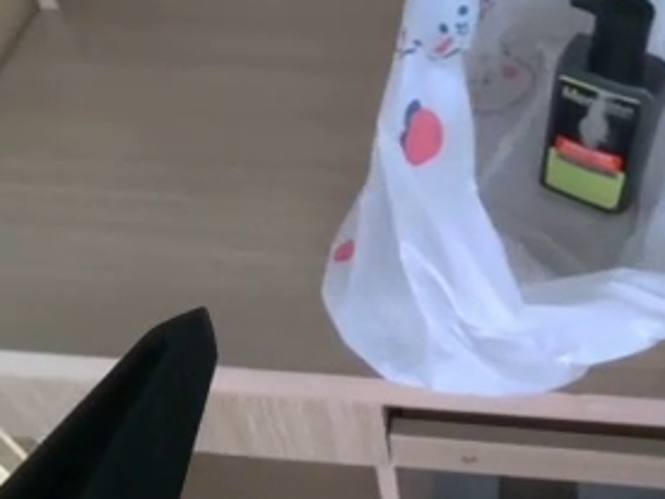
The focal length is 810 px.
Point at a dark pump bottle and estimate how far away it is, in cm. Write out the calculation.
Location: (610, 75)
Edges: (554, 87), (662, 112)
Size in pixels = sqrt((662 - 554)^2 + (112 - 87)^2) = 111 px
Actual size: about 6.4 cm
Distance = focal length * actual size / size in pixels = 810 * 6.4 / 111 = 46.7 cm
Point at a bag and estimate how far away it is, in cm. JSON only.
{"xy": [497, 288], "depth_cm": 36.3}
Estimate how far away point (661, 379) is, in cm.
45.8
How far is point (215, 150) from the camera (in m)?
0.56
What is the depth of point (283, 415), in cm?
53.9
